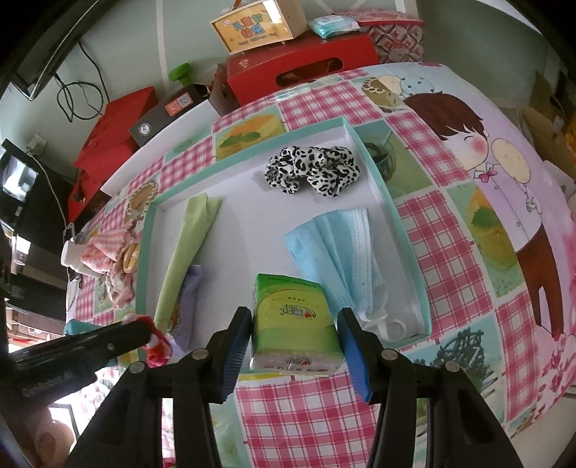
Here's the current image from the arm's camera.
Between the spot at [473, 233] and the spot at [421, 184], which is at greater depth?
The spot at [421, 184]
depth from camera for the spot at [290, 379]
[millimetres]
Around 166 millimeters
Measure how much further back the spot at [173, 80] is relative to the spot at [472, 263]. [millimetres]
Around 290 millimeters
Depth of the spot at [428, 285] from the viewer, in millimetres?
Around 154 millimeters
